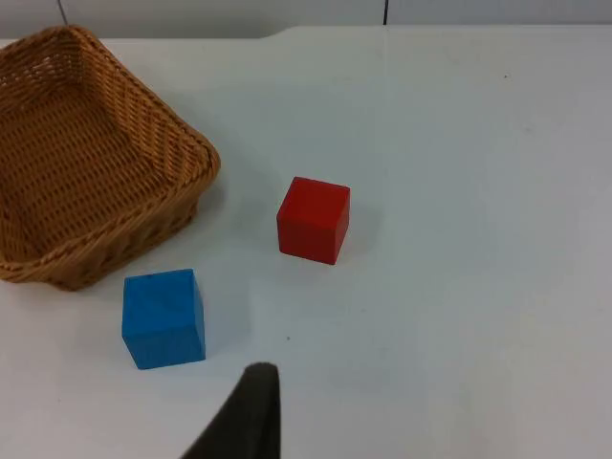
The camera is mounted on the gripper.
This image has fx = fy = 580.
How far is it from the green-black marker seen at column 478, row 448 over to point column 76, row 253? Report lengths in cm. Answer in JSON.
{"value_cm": null}
Looking at this photo, what's the depth of the red cube? Report lengths in cm. Answer in JSON.
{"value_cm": 46}
Depth comparison between point column 358, row 285 and point column 23, row 171: which is farther? Answer in JSON.
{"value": "point column 23, row 171"}
Could you estimate how far point column 490, row 170 is from the camera? Report lengths in cm. Answer in JSON.
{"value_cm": 56}
